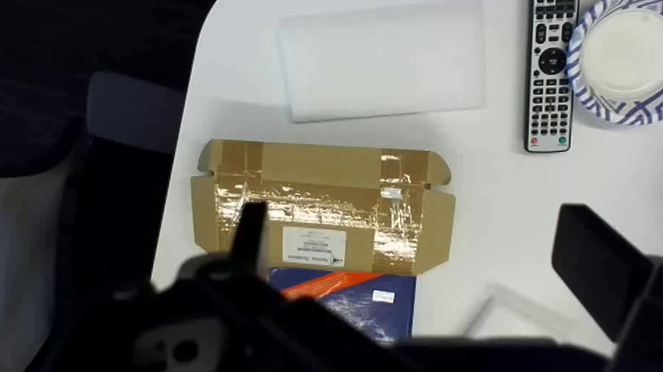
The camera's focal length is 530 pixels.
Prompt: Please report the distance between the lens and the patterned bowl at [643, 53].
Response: 0.602 m or so.

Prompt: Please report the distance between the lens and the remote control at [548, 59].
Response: 0.593 m or so.

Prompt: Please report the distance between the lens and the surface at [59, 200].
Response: 1.005 m or so.

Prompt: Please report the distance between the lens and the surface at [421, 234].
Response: 0.615 m or so.

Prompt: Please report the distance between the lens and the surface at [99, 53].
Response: 1.368 m or so.

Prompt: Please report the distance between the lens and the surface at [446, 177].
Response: 0.619 m or so.

